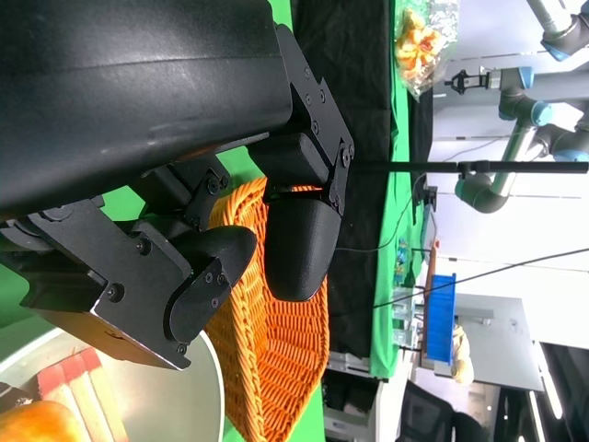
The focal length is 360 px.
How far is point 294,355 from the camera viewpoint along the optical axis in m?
0.50

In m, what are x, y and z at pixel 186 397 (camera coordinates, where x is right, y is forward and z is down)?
(-0.088, 0.273, 0.134)

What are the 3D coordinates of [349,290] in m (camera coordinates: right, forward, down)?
(0.138, 1.034, 0.195)

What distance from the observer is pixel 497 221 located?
1.97m

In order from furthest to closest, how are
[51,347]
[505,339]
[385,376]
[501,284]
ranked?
[501,284], [505,339], [385,376], [51,347]

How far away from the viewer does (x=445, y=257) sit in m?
2.15

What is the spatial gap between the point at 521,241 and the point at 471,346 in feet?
2.86

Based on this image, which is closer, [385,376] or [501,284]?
[385,376]

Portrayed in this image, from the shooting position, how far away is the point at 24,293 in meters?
0.22

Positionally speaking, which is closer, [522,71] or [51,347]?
[51,347]

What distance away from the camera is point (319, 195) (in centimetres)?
11.7

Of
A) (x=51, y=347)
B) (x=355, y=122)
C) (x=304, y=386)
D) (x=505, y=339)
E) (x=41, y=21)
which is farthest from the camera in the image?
(x=505, y=339)

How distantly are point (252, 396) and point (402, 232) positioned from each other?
855 millimetres

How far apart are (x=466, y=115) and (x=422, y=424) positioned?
1.63m

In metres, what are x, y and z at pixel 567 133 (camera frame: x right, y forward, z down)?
(1.067, 1.427, -0.353)

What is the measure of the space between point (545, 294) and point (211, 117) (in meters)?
2.44

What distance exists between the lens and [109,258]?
7.6 cm

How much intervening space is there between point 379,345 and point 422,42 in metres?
0.81

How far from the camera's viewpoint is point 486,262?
2.08 meters

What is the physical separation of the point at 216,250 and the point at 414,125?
106.5 centimetres

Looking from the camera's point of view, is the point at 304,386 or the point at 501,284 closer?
the point at 304,386

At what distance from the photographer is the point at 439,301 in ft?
3.55

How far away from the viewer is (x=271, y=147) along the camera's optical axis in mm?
114
